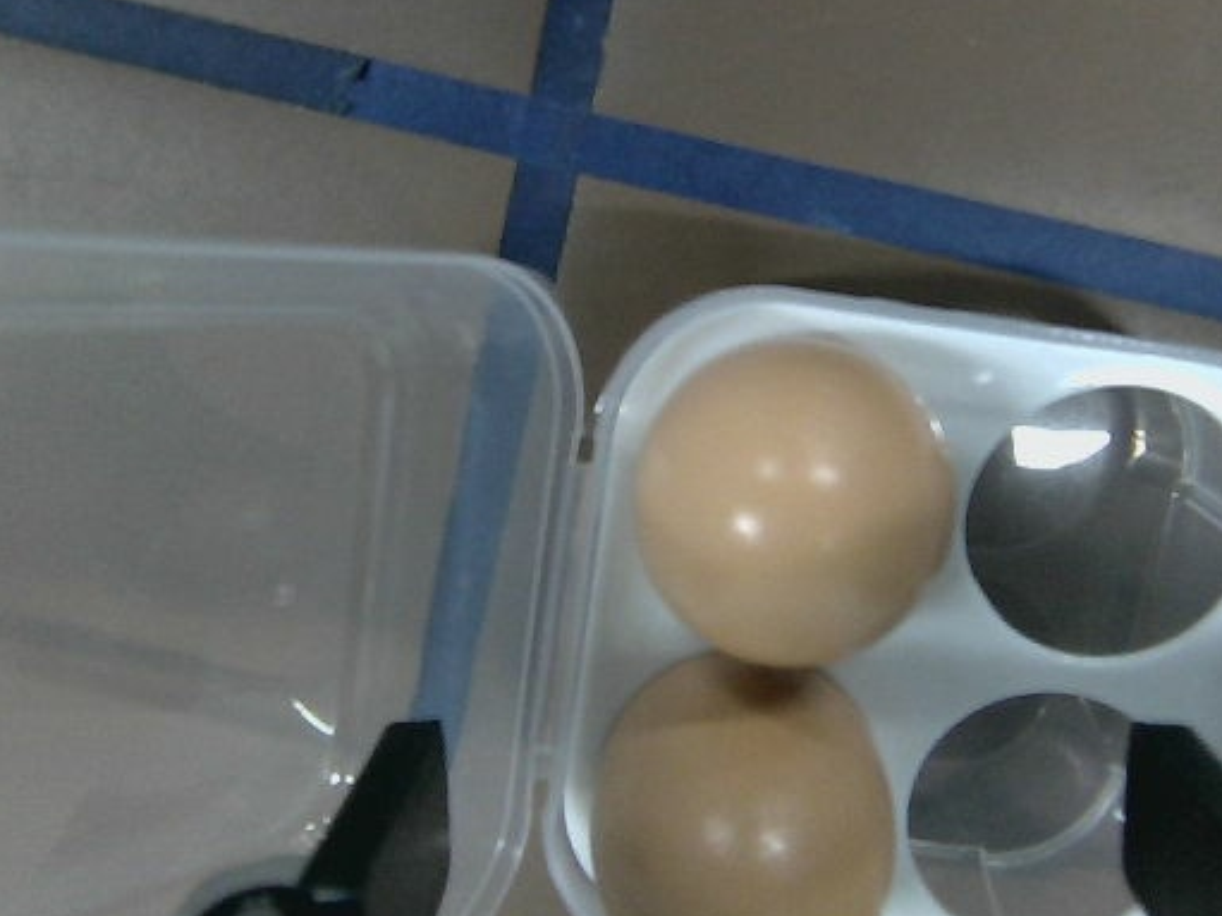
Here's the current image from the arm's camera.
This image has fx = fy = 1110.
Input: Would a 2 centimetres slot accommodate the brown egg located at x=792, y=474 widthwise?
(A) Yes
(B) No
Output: B
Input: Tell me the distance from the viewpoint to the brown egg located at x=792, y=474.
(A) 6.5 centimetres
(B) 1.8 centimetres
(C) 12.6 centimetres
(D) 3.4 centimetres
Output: C
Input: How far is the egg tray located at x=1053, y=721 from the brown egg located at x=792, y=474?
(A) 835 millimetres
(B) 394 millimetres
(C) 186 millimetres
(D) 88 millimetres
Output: D
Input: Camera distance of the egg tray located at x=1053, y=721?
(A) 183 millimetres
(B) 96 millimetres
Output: A
